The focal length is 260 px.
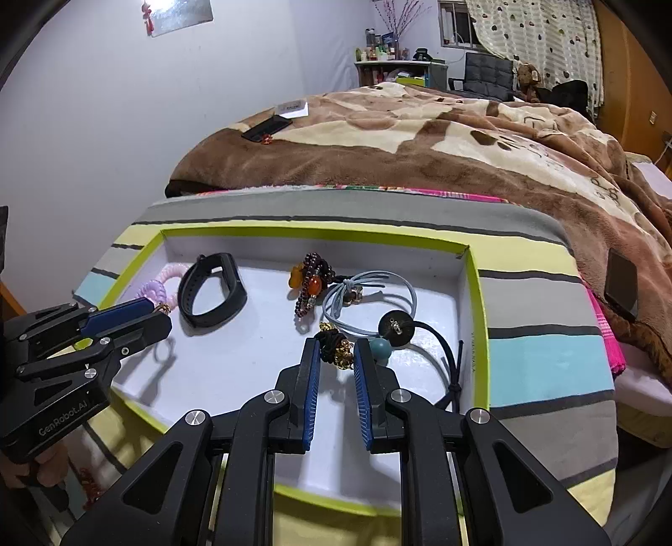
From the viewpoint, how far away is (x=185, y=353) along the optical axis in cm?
15.5

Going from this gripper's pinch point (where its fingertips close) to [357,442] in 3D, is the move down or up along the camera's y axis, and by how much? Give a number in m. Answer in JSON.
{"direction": "down", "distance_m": 0.043}

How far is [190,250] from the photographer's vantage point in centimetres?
22.2

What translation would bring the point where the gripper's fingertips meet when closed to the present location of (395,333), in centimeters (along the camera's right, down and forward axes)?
(3.2, -0.8, 0.9)

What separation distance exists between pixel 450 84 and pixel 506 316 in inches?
95.70

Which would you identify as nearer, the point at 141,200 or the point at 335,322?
the point at 335,322

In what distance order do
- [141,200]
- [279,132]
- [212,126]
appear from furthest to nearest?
[212,126], [141,200], [279,132]

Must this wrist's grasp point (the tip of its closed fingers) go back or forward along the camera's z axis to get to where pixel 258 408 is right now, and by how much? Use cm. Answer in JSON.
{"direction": "back", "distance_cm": 6.1}

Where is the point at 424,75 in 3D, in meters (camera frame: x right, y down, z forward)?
(0.747, -1.712, 1.538)

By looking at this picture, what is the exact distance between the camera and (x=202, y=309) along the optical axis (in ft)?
0.595

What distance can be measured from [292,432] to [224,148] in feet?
2.461

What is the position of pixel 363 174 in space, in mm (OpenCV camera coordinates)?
(48, -181, 409)

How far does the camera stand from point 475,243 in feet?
0.635

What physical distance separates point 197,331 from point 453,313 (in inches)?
6.98

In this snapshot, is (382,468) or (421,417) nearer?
(421,417)

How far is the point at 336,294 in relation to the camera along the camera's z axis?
0.533 ft

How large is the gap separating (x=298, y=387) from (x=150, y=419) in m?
0.098

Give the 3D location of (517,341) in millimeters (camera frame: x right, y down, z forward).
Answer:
(115, 37, 130)

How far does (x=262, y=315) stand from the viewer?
0.171 metres

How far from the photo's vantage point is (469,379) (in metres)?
0.109

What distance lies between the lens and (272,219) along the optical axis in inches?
9.82

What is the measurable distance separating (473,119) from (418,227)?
0.721m

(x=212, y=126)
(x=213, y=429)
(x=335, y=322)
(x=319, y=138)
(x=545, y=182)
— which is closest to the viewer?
(x=213, y=429)

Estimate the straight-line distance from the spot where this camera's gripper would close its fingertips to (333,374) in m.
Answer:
0.017

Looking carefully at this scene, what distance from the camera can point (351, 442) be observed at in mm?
110

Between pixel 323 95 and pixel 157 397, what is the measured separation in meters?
1.152

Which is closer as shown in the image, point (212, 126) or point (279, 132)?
point (279, 132)
